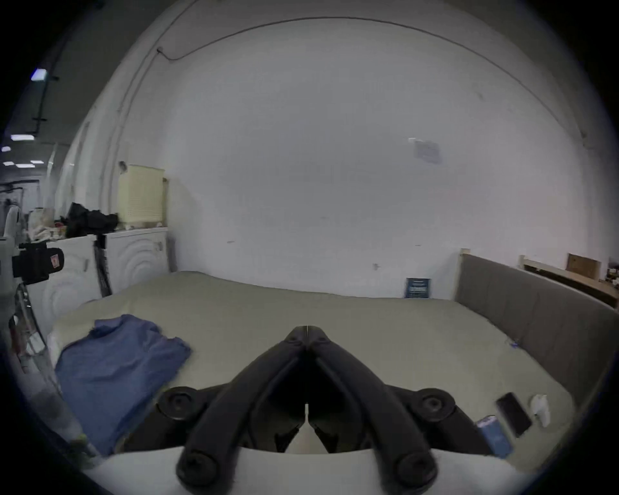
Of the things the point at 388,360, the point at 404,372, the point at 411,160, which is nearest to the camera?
the point at 404,372

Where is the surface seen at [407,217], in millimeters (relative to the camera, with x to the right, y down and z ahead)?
(608, -189, 1022)

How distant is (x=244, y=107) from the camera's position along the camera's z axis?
3.483 ft

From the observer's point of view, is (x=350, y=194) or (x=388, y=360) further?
(x=350, y=194)

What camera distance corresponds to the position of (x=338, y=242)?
1102 mm

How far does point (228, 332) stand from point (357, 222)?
88.9cm

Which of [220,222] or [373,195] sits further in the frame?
[220,222]

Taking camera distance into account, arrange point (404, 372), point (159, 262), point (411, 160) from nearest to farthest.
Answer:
point (404, 372), point (411, 160), point (159, 262)

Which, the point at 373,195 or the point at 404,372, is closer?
the point at 404,372

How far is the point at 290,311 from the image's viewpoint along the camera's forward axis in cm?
83.0

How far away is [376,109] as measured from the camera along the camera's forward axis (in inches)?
37.51

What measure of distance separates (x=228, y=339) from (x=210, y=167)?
1.202 meters

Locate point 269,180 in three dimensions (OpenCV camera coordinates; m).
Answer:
(-0.260, -0.432, 1.114)

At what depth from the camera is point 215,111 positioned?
3.588 ft

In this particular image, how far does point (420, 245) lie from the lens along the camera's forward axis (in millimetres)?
1027

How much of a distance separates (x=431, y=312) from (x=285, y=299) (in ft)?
2.610

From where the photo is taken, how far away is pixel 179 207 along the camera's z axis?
49.50 inches

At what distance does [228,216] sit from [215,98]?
3.538 feet

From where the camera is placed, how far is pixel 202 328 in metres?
0.578

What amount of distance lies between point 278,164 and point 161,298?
1048 mm

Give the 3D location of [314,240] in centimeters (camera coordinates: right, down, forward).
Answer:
(2.8, -4.5, 112.1)

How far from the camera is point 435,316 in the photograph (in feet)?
2.449

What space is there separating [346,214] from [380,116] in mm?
731
